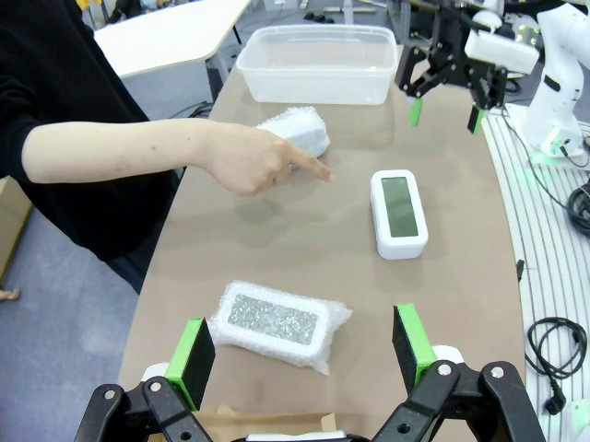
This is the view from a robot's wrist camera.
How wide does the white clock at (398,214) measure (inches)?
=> ~3.0 inches.
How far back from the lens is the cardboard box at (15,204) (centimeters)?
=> ~170.8 centimeters.
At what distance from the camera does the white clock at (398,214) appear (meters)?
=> ~0.477 meters.
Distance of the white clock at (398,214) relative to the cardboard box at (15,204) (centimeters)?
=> ~241.8 centimeters.
